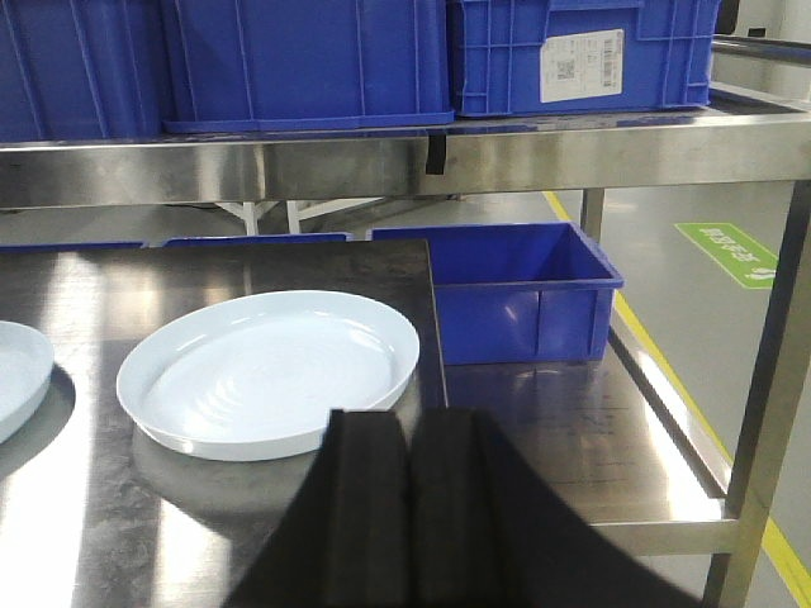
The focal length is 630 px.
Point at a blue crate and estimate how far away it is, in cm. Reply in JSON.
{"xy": [583, 95], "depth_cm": 76.4}
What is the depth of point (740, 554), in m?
0.80
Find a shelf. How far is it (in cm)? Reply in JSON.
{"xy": [382, 152], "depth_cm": 59.3}
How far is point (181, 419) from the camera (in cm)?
36.3
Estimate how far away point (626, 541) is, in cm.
80.4
